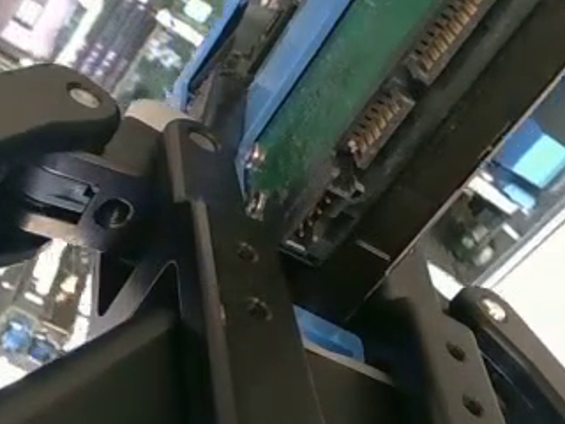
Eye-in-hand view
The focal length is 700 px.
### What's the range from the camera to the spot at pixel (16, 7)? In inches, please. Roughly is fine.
I'd estimate 18 inches.

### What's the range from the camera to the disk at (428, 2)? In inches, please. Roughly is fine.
I'd estimate 4 inches.

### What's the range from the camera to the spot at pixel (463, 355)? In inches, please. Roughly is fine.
I'd estimate 4 inches.

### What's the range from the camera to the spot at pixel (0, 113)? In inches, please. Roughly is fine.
I'd estimate 3 inches.

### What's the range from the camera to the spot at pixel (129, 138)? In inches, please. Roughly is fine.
I'd estimate 4 inches.

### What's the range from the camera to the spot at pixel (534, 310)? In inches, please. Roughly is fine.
I'd estimate 26 inches.

